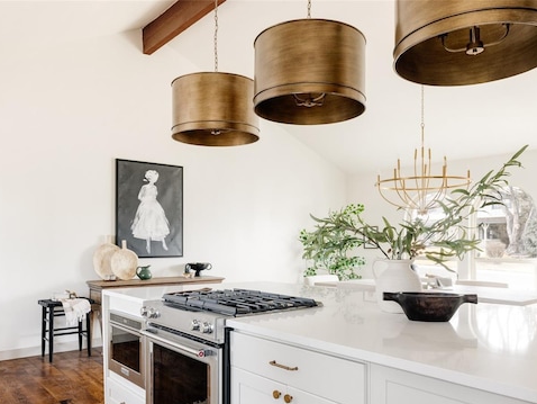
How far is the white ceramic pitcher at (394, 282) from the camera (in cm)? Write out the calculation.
Edge pixels: (397, 259), (397, 313)
Physical size ≈ 22.6 cm
Size in pixels = 313 − 259 = 54 px
Focal length ≈ 460 px
Distance from the camera = focal length × physical size ÷ size in pixels = 460 × 22.6 ÷ 54 = 192.5 cm
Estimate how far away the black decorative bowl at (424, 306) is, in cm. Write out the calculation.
Edge pixels: (382, 299), (478, 299)
Physical size ≈ 35.5 cm
Size in pixels = 478 − 382 = 96 px
Distance from the camera = focal length × physical size ÷ size in pixels = 460 × 35.5 ÷ 96 = 170.1 cm
